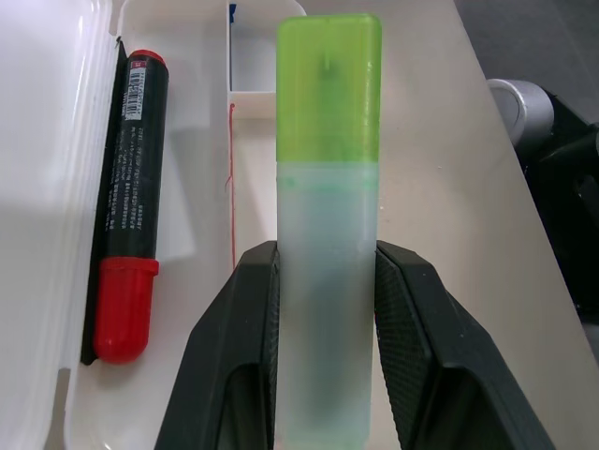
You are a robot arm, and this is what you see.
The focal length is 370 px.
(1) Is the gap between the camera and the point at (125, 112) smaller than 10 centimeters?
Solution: no
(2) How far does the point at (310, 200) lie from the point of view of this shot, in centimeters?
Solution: 8.9 centimeters
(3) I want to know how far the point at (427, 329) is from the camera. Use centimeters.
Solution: 6.2 centimeters
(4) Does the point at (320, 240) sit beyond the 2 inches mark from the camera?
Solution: yes
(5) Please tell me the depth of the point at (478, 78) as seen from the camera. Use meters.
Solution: 0.213 meters
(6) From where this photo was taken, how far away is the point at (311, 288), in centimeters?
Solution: 8.9 centimeters
